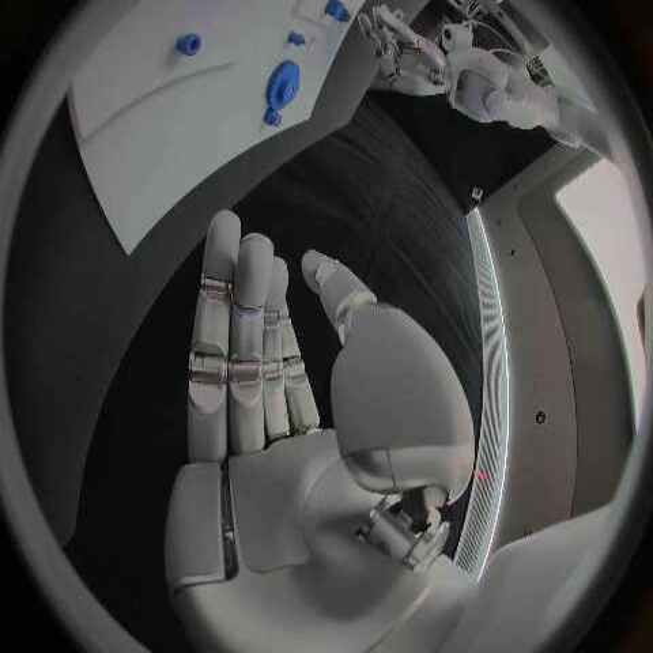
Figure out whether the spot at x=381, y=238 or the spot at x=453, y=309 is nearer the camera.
Closer: the spot at x=381, y=238
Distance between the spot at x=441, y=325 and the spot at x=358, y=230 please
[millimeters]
Around 614 mm, point to point.
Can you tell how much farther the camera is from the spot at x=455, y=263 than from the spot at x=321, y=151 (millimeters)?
Close to 332 mm.
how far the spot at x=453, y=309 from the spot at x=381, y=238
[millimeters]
Somewhere around 626 mm.
